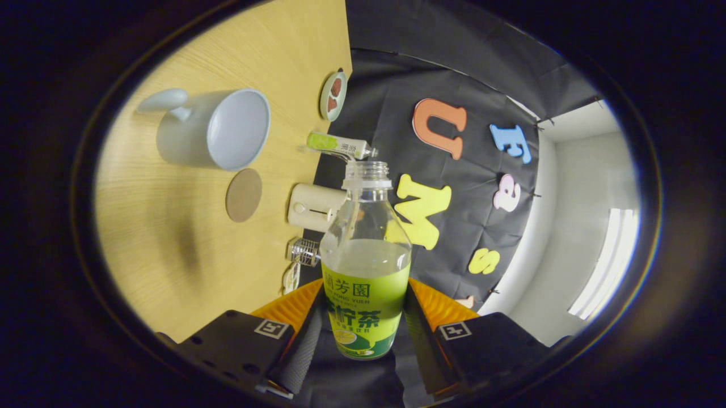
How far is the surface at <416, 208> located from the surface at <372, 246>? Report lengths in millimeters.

731 mm.

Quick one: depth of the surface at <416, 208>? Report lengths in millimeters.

800 mm.

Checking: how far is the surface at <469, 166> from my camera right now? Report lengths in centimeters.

78 cm.

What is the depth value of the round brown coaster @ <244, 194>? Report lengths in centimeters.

23 cm.

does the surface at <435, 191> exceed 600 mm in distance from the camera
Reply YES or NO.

YES.

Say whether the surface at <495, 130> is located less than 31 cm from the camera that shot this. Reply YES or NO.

NO.

